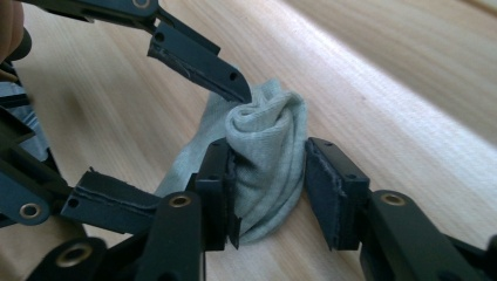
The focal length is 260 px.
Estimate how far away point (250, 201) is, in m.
0.09
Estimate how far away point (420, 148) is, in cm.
10.3
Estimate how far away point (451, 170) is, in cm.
9.8
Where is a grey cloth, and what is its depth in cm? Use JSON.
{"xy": [251, 120], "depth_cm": 7.9}
